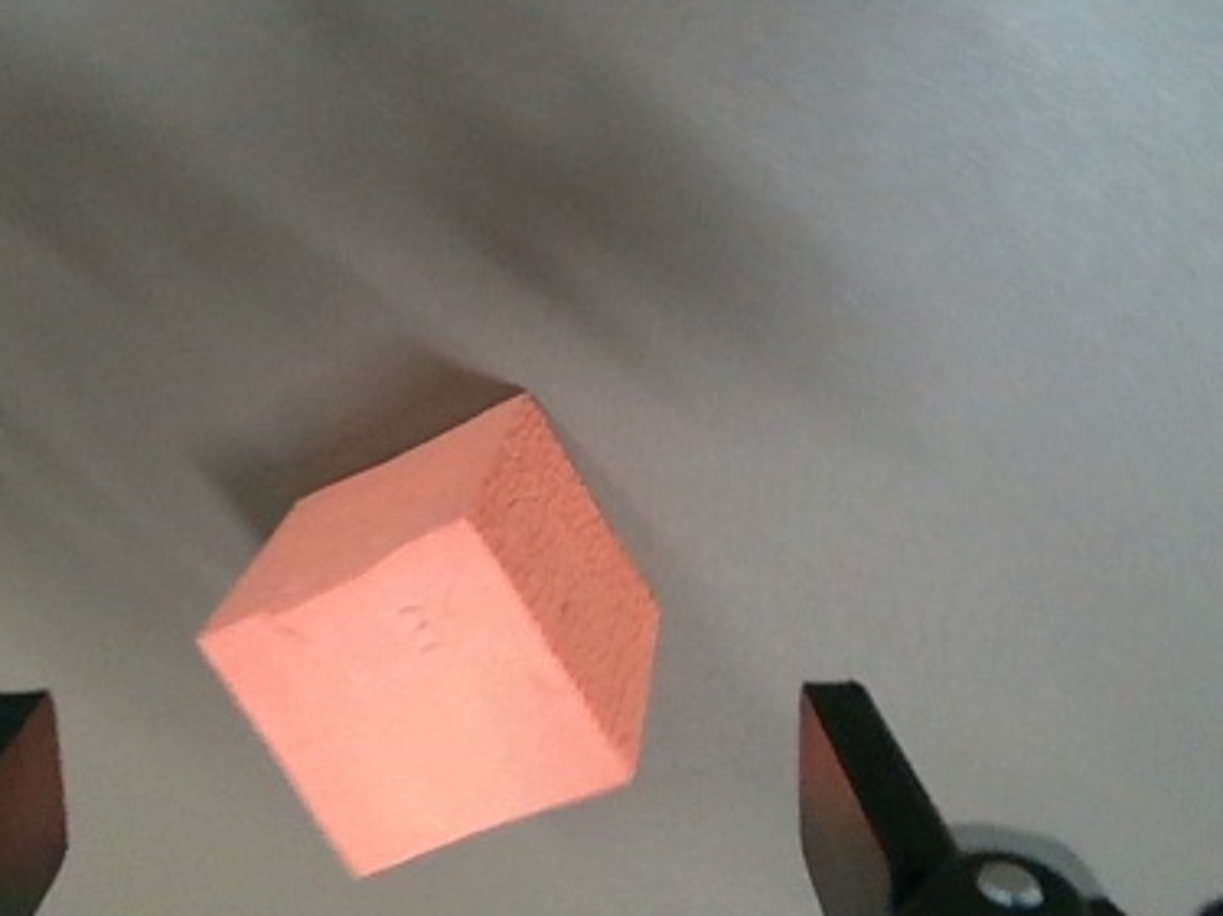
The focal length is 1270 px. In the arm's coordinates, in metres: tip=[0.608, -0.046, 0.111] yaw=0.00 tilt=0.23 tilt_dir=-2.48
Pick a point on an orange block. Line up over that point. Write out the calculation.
Orange block: at (432, 643)
Going straight down, the gripper lands at: (565, 408)
Offset right in the image ≈ -0.015 m
Offset up in the image ≈ -0.021 m
Image right, in the arm's axes = (cos(yaw), sin(yaw)) = (cos(0.00), sin(0.00)) = (1.000, 0.000)
Image up, in the arm's axes = (-sin(yaw), cos(yaw)) = (0.000, 1.000)
Move = offset right * image right + offset up * image up = -0.015 * (1.000, 0.000) + (-0.021) * (0.000, 1.000) = (-0.015, -0.021) m
Target = tip + move = (0.608, -0.046) + (-0.015, -0.021) = (0.593, -0.067) m
Length of the move = sqrt((-0.015)^2 + (-0.021)^2) = 0.026 m
Lined up already (within 0.02 m)? 0.026 >= 0.02, so no
